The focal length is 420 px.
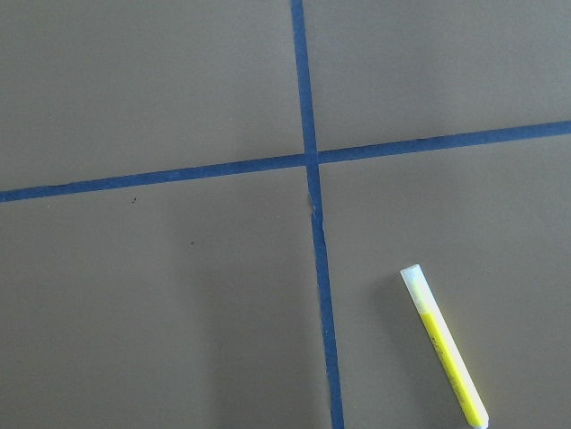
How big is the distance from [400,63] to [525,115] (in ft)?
0.343

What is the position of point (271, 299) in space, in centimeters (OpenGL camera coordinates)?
(-1.2, -7.1, -34.9)

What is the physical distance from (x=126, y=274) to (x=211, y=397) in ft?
0.424

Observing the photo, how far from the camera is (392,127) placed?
335 mm

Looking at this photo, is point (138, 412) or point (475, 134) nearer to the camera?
point (475, 134)

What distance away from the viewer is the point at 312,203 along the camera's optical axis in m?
0.344

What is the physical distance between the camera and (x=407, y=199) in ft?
1.093

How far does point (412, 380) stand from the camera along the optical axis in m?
0.333

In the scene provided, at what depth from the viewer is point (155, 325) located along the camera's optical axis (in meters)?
0.365

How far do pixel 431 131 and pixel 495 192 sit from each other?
0.225 ft

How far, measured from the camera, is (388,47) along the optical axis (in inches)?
13.20

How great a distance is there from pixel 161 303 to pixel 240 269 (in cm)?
7.7

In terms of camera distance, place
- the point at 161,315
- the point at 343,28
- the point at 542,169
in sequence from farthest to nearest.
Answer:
the point at 161,315 > the point at 343,28 > the point at 542,169

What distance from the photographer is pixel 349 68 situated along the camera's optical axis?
1.115 feet

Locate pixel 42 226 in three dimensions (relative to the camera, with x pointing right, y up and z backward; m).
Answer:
(-0.221, -0.011, -0.381)

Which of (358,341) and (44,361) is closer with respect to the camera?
(358,341)

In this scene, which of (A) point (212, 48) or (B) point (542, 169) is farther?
(A) point (212, 48)

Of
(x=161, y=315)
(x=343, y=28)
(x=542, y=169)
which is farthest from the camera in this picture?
(x=161, y=315)

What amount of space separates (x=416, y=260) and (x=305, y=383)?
0.136 metres

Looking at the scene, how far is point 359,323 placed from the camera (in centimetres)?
33.9

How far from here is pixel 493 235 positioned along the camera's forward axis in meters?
0.323

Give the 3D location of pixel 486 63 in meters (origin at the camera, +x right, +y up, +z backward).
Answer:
(0.157, 0.118, -0.324)

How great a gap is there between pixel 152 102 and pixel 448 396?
346 mm
